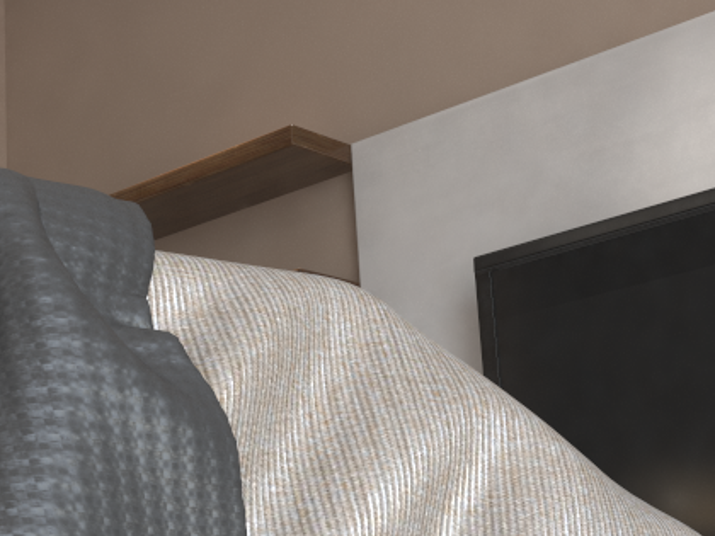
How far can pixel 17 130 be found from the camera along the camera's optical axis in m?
4.39

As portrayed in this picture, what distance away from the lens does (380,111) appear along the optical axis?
346 centimetres

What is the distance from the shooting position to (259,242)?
12.0 feet

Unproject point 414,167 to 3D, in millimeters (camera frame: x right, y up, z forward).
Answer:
(127, 219, 3304)

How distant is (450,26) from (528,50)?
24 cm

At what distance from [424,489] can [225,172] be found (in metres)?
2.89

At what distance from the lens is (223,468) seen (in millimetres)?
510

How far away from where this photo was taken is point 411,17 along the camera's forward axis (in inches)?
135

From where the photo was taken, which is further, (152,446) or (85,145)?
(85,145)

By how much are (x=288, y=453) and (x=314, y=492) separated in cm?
2

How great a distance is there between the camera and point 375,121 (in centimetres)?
346

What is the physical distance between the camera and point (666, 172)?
2869 millimetres

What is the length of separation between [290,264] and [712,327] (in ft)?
4.13

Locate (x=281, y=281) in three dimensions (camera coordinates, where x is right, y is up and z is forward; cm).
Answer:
(-3, -1, 65)

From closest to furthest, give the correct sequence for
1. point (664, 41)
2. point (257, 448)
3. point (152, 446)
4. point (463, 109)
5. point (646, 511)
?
1. point (152, 446)
2. point (257, 448)
3. point (646, 511)
4. point (664, 41)
5. point (463, 109)

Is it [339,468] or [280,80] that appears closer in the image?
[339,468]

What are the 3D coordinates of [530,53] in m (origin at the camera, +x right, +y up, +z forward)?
(0.37, 0.45, 3.19)

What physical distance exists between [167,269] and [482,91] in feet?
8.85

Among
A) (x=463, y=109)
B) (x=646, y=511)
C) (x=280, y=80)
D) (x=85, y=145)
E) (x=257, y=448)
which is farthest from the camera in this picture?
(x=85, y=145)

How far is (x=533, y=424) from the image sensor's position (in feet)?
2.12

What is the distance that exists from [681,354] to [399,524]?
6.98ft

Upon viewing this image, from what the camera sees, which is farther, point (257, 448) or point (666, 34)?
point (666, 34)

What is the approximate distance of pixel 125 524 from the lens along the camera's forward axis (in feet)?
1.55
